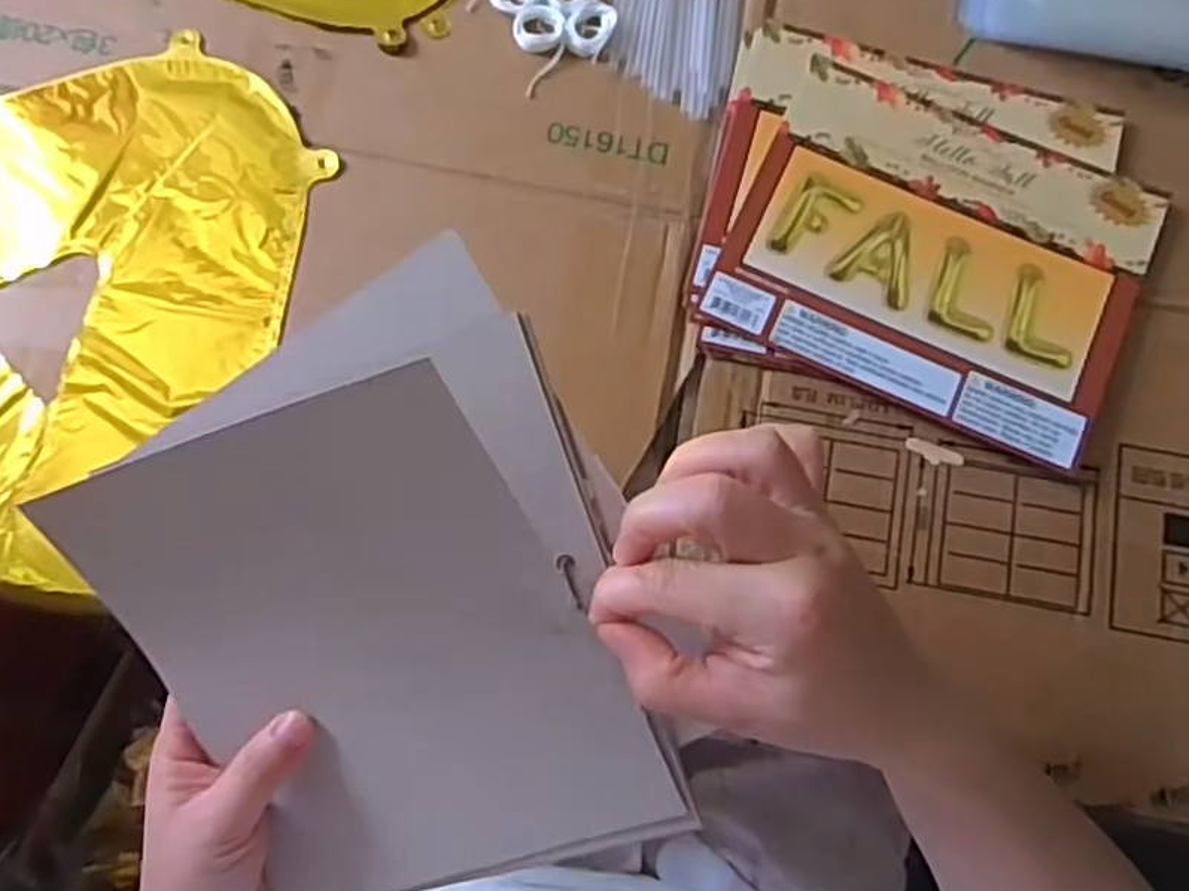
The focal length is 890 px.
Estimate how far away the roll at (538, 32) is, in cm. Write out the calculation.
Edges: (511, 28), (564, 28)
Real span ~ 2.8 cm
Span in the image = 564 - 511 = 53 px
Depth = focal length * real span / span in the image = 890 * 2.8 / 53 = 47.0 cm
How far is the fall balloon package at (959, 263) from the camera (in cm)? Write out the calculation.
Edges: (751, 187), (1123, 339)
Real span ~ 20.2 cm
Span in the image = sqrt((1123 - 751)**2 + (339 - 187)**2) = 402 px
Depth = focal length * real span / span in the image = 890 * 20.2 / 402 = 44.7 cm
